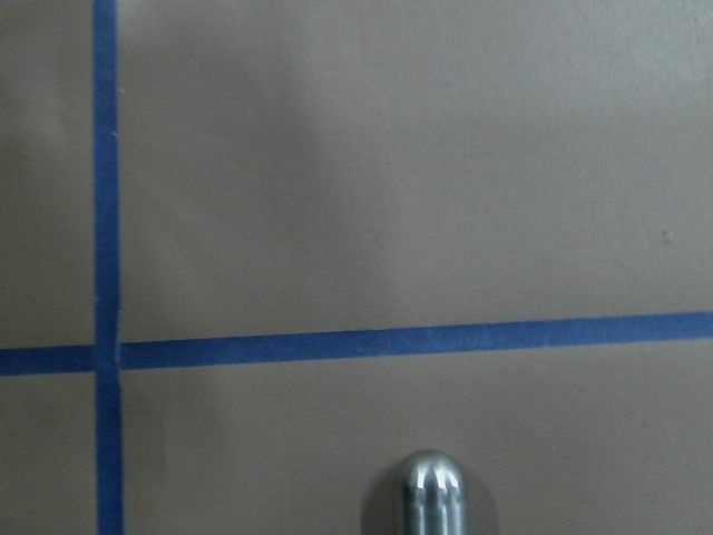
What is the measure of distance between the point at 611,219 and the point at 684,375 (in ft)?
0.200

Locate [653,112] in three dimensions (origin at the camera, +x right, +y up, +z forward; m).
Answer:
(0.110, 0.059, 0.192)

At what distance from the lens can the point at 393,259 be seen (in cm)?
19.0

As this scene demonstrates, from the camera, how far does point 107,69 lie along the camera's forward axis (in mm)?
199

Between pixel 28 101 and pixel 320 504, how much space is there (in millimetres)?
187

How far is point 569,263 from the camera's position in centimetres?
18.8

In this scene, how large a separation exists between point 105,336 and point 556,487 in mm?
171

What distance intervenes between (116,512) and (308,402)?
0.079m

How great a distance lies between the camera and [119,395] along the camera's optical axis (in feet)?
0.619

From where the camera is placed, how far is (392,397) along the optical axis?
0.186 m

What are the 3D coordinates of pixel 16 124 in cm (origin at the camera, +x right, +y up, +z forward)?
(-13.1, 5.6, 19.9)

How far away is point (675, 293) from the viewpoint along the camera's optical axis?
18.6 centimetres

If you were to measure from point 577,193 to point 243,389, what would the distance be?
141mm

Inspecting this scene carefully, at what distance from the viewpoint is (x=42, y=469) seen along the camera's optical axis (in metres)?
0.187

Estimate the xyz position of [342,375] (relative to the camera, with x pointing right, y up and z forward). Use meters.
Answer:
(-0.005, -0.038, 0.187)

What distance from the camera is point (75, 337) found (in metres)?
0.191

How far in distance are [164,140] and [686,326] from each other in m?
0.203

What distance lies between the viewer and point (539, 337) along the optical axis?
186 millimetres
